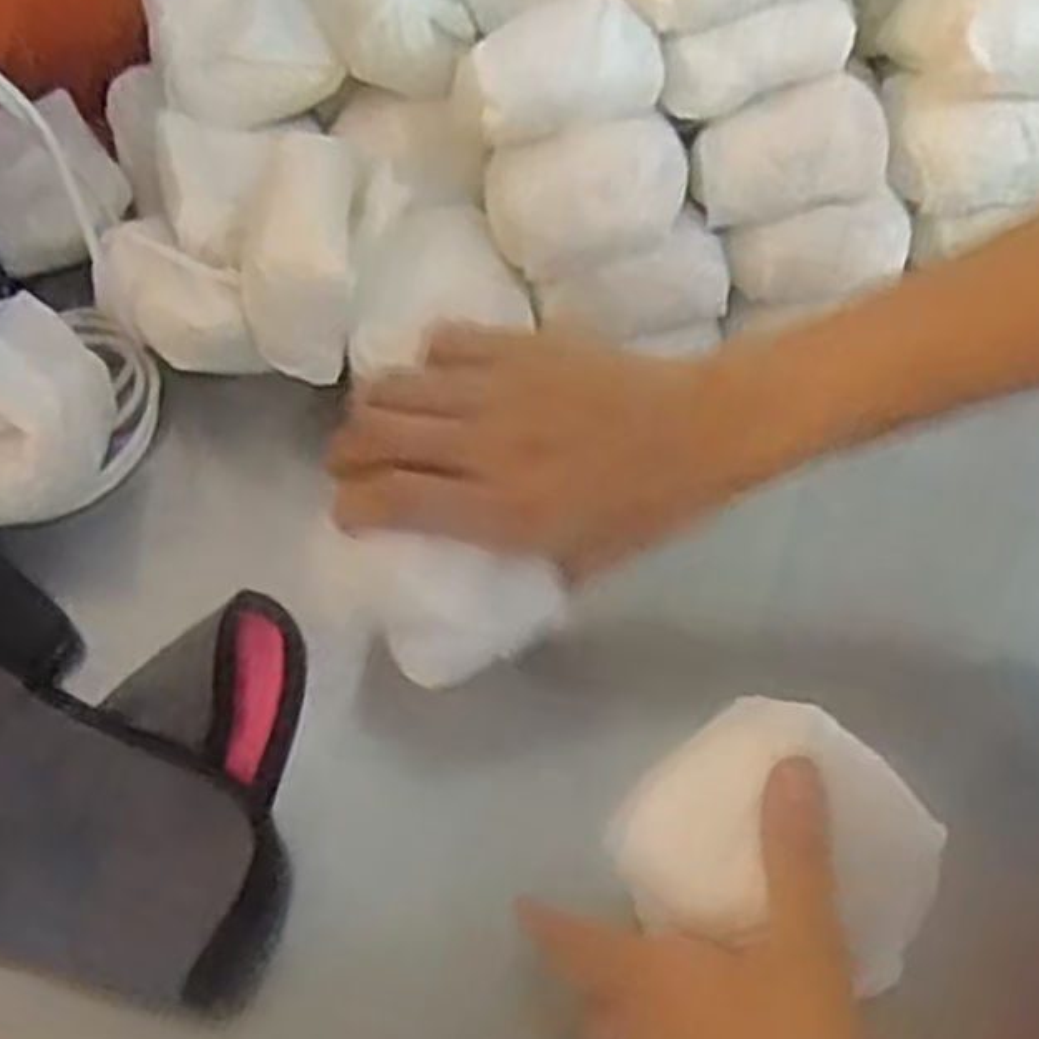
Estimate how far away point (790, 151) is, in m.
0.50
